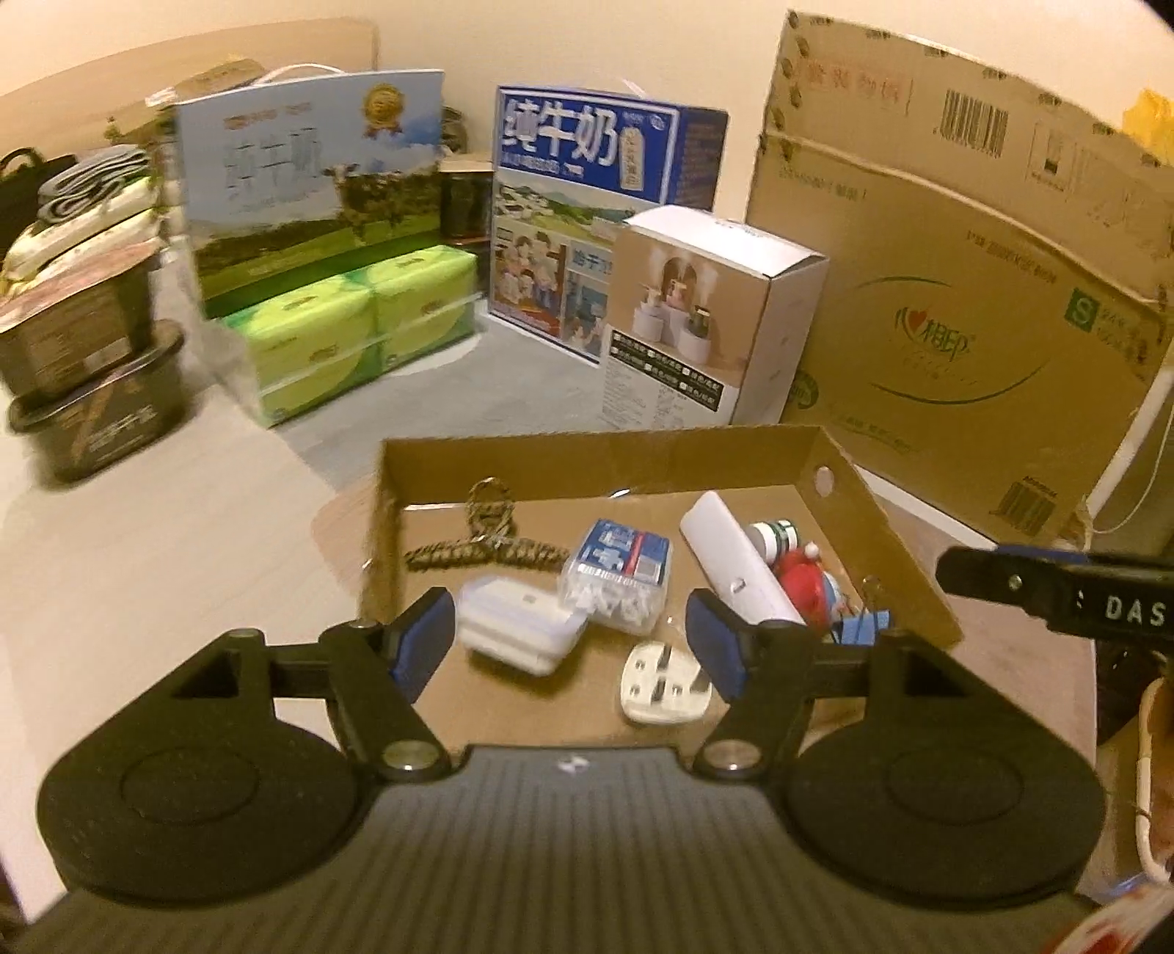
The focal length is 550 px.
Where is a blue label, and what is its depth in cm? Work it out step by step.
Pixel: (618, 566)
Endpoints: (586, 539), (666, 564)
Size in pixels = √((666 - 586)² + (564 - 539)²) = 84 px
Physical size ≈ 4.8 cm
Depth = focal length · physical size / size in pixels = 550 · 4.8 / 84 = 31.4 cm
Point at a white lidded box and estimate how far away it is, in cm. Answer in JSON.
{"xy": [517, 624], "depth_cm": 26.2}
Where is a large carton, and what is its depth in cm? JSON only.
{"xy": [954, 316], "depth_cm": 35.6}
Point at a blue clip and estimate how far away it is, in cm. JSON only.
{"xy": [864, 627], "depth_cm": 31.4}
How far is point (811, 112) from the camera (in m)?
0.357
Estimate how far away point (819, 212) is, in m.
0.395
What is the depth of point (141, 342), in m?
0.375
